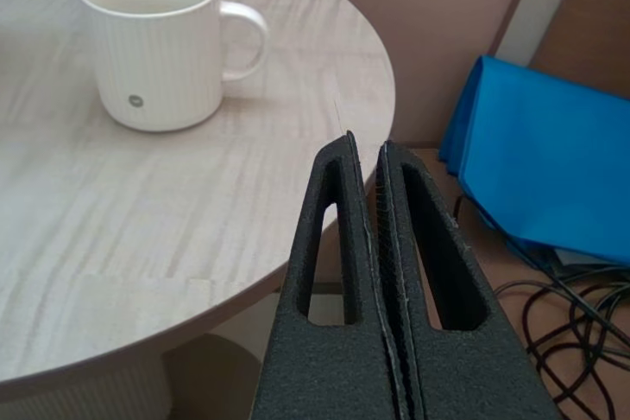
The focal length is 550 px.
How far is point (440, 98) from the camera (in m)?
0.962
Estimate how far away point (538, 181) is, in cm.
74.6
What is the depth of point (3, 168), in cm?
37.6
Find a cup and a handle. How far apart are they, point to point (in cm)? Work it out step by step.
Cup: at (172, 35), depth ~ 35.9 cm
Handle: at (233, 9), depth ~ 39.2 cm
Offset across the image ~ 4.3 cm
Depth offset = 39.2 - 35.9 = 3.3 cm
Distance = sqrt(offset across the image**2 + depth offset**2) = sqrt(4.3**2 + 3.3**2) = 5.4 cm
